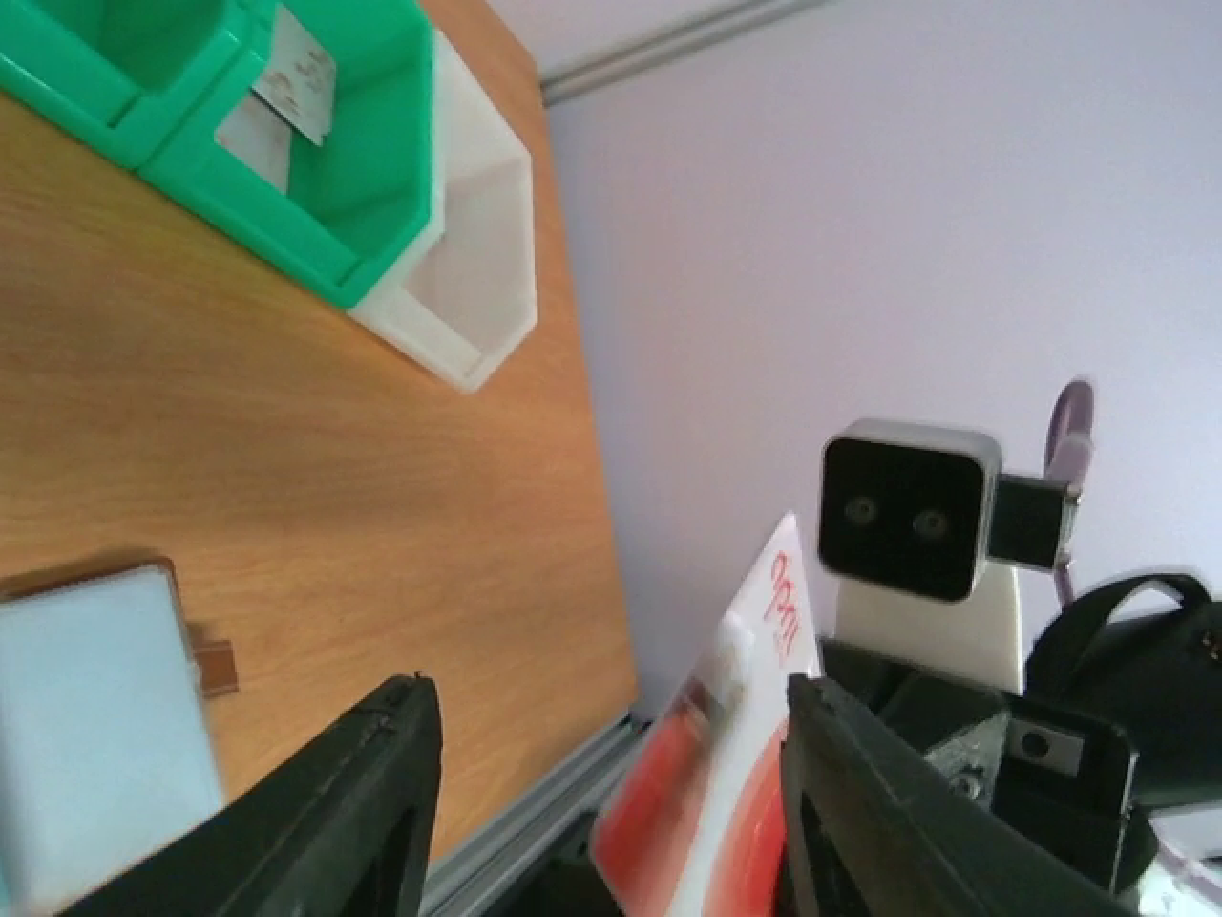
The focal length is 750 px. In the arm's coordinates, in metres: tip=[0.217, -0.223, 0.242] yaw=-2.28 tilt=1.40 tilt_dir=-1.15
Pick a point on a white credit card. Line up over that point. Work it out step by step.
White credit card: pixel (294, 85)
Where the gripper would land: left of the image
Gap right in the image ~ 0.030 m
Gap up in the image ~ 0.370 m
Image right, in the arm's axes = (cos(yaw), sin(yaw)) = (cos(-2.28), sin(-2.28)) = (-0.651, -0.759)
Image up, in the arm's axes = (-sin(yaw), cos(yaw)) = (0.759, -0.651)
Move = gap right * image right + gap up * image up = 0.030 * (-0.651, -0.759) + 0.370 * (0.759, -0.651) = (0.261, -0.264) m
New position = tip + move = (0.217, -0.223) + (0.261, -0.264) = (0.478, -0.487) m
Distance to move = sqrt(0.261**2 + (-0.264)**2) = 0.371 m
Lined up before the move (within 0.02 m)? 0.371 >= 0.02, so no
